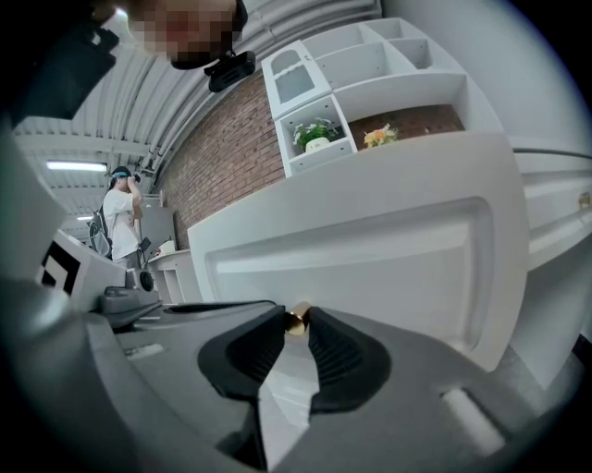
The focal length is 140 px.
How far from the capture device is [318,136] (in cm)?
52.4

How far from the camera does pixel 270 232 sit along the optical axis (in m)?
0.11

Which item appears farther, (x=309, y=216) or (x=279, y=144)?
(x=279, y=144)

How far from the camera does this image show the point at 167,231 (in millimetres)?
1591

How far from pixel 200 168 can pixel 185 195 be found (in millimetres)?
487

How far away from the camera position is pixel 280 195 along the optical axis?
4.09 inches

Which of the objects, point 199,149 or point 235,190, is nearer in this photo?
point 235,190

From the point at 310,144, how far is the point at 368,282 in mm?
623

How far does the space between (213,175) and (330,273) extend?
1.59 metres

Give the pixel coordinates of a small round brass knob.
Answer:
(297, 320)

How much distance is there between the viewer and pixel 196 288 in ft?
2.13

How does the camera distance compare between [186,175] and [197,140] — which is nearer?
[197,140]

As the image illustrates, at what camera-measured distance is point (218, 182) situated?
121.0cm

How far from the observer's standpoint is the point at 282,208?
10.4 cm

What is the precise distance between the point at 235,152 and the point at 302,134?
85.4cm

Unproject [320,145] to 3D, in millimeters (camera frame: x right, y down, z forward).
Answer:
(99, -385, 516)

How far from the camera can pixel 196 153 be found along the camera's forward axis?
1.39 m

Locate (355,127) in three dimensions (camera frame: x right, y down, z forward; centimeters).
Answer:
(34.4, -65.0, 65.6)
